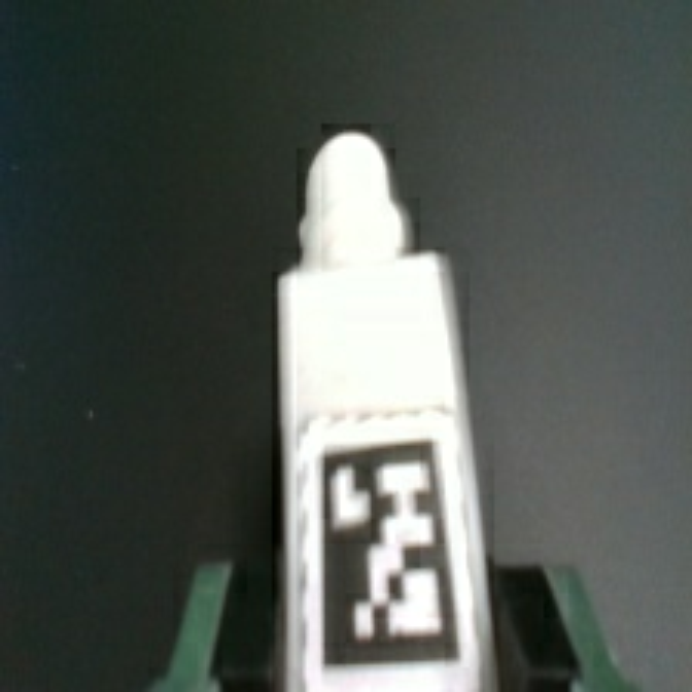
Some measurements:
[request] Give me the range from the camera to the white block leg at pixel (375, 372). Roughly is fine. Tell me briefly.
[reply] Roughly 85 millimetres.
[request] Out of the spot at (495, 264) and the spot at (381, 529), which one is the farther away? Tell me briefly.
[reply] The spot at (495, 264).
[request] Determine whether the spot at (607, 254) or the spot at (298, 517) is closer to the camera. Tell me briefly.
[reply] The nearer one is the spot at (298, 517).
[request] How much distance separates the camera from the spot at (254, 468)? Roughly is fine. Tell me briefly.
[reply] That's 113 millimetres.
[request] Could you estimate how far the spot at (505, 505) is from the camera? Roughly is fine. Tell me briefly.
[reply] I'd say 109 millimetres.
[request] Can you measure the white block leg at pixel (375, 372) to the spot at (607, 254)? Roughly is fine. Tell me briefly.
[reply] They're about 81 millimetres apart.
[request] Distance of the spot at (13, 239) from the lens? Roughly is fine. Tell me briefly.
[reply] Depth: 135 millimetres.
